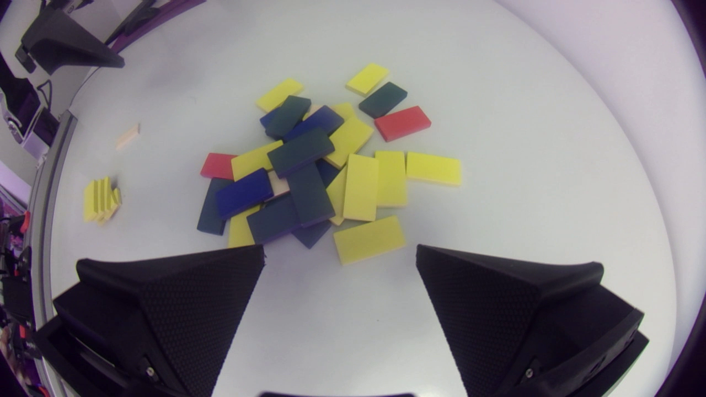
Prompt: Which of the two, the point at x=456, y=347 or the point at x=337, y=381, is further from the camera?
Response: The point at x=337, y=381 lies farther out.

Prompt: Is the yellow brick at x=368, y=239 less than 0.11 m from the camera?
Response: Nope.

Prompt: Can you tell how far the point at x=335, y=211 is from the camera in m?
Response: I'd estimate 0.159 m.

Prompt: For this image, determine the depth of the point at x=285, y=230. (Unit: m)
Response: I'd estimate 0.151 m.

